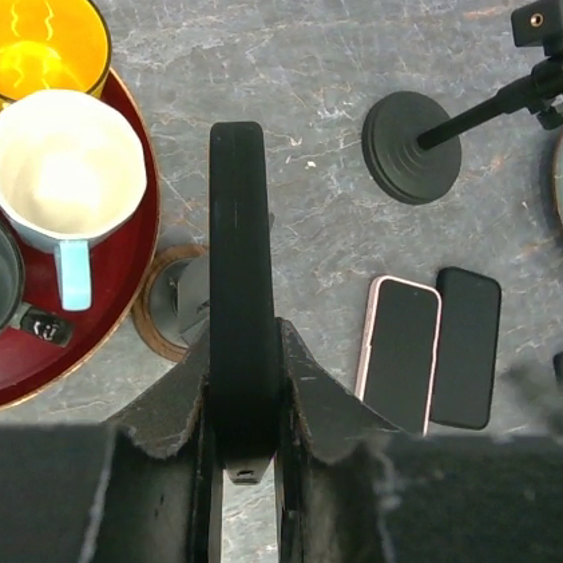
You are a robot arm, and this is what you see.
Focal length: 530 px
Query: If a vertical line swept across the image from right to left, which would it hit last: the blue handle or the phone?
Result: the blue handle
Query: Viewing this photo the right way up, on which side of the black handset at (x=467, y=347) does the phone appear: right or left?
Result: left
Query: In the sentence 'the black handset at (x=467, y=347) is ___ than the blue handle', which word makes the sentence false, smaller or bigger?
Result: smaller
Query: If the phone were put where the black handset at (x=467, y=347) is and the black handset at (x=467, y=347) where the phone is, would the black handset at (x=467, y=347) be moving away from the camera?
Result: no
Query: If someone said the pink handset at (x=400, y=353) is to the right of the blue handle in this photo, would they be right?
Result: yes
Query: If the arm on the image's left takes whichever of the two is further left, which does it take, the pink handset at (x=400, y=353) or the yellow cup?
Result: the yellow cup
